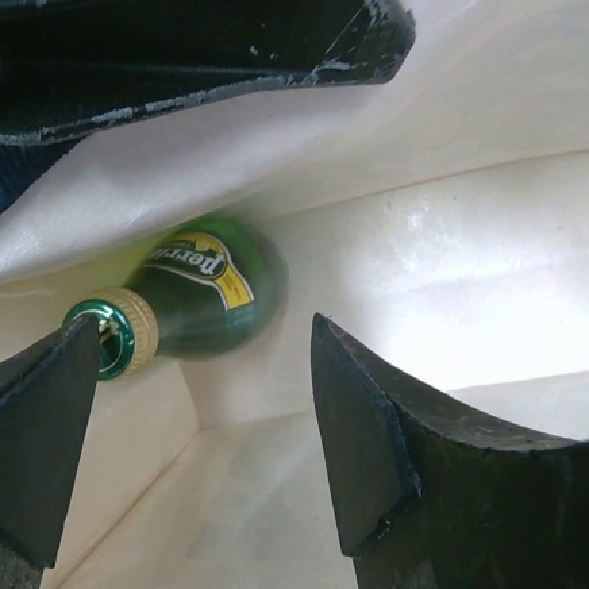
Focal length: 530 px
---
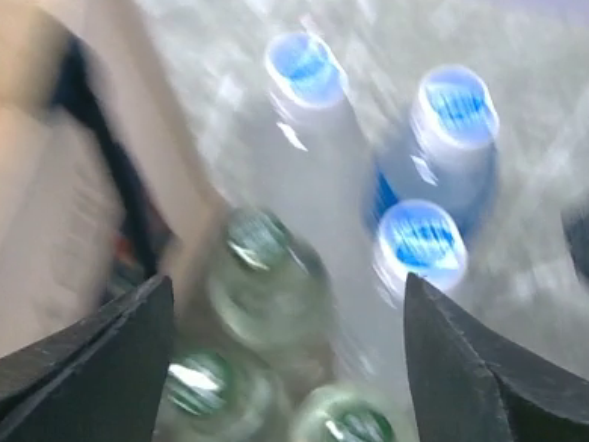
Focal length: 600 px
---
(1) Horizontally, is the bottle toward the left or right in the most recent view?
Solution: right
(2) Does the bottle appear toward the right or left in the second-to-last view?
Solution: left
